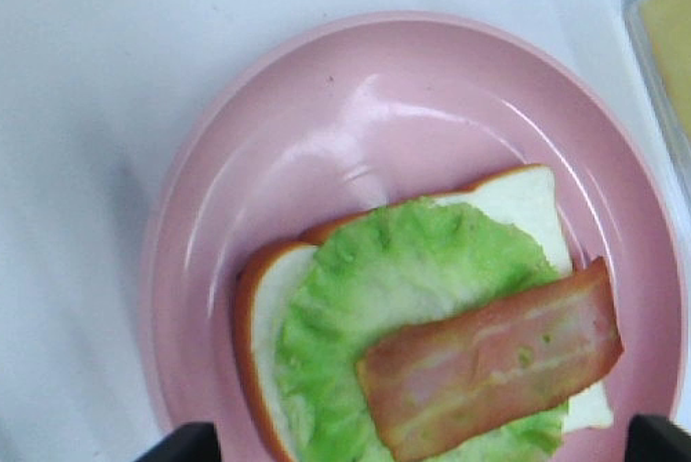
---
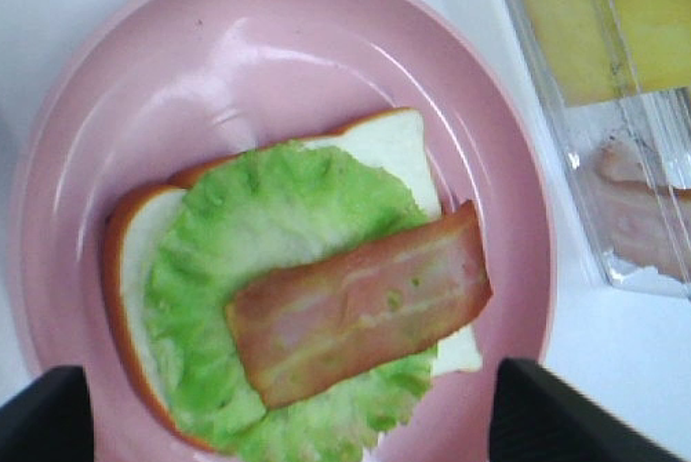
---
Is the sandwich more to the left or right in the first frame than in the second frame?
right
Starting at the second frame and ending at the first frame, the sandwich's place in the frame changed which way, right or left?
right
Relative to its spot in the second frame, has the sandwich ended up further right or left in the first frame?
right
